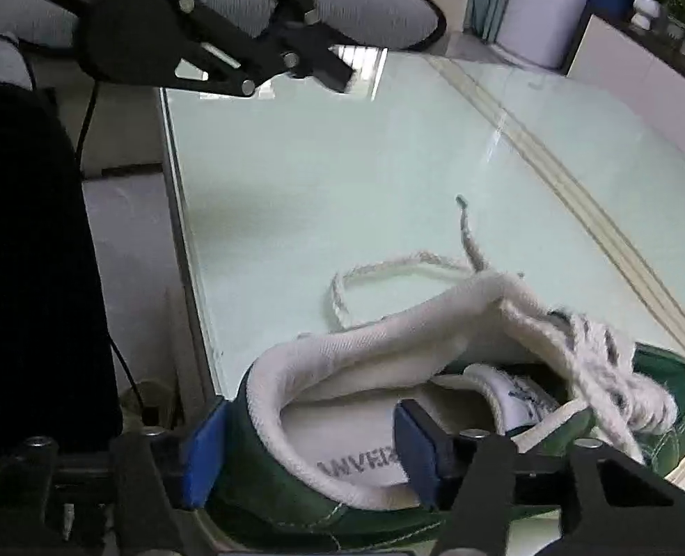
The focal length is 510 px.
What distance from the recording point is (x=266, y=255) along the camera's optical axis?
31.6cm

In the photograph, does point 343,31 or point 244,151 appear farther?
point 343,31

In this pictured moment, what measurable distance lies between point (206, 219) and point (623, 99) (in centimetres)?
211.2

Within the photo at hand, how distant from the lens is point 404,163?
42.4 centimetres

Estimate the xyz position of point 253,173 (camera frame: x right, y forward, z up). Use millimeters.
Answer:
(-64, 372, 76)

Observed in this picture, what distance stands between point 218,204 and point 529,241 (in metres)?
0.232

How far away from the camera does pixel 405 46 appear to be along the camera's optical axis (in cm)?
102.7

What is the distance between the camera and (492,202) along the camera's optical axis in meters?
0.412

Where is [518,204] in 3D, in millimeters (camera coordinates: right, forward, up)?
(148, 418, 62)

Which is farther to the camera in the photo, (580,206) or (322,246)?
(580,206)

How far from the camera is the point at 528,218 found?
408mm

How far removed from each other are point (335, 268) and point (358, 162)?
4.92 inches

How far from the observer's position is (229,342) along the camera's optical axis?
267 millimetres

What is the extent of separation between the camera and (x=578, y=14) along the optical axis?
1.994m

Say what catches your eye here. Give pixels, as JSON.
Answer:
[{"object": "low-top sneaker", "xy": [521, 396]}, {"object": "white laces", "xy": [594, 358]}, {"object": "pale glass table", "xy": [343, 170]}]

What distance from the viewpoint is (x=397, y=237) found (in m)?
0.354

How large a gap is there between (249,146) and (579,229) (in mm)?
284

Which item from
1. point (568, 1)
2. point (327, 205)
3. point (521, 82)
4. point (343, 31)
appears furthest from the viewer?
point (568, 1)
